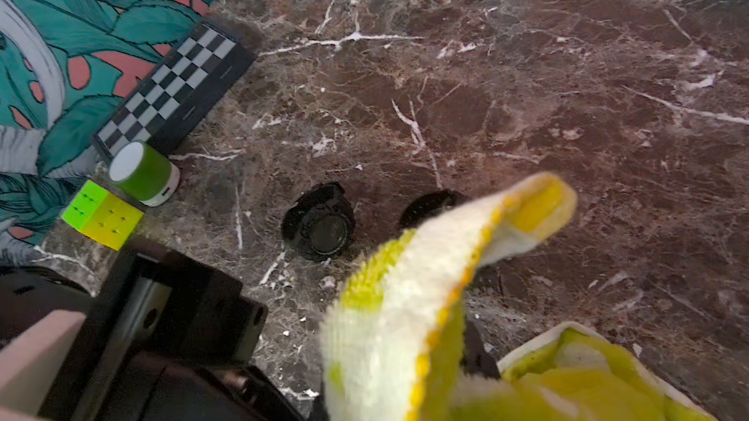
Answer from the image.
| the watch span across | 72 millimetres |
| the table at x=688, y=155 ↔ the watch at x=320, y=232 distance | 308 millimetres |
| camera range to the watch | 383 millimetres |
